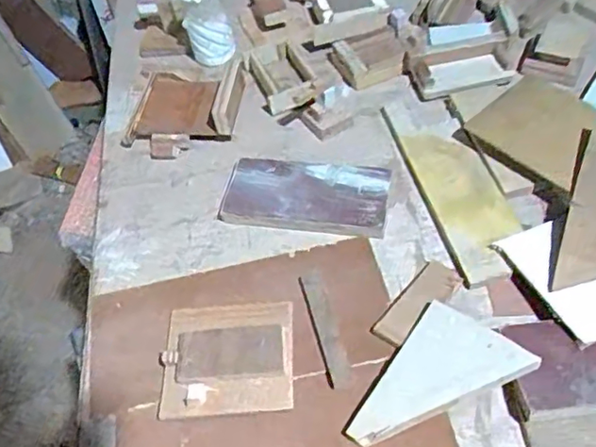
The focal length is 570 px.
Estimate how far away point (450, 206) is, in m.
0.66
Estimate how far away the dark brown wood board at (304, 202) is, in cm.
68.5
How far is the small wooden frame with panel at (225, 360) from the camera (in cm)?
56.8
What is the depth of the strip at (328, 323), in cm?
57.8
